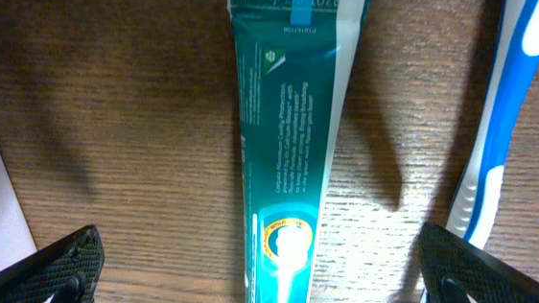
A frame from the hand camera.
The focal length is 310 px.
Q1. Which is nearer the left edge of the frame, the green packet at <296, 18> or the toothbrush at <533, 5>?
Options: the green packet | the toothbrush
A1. the green packet

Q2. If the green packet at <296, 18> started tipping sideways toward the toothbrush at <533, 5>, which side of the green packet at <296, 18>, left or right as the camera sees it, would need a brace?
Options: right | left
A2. right

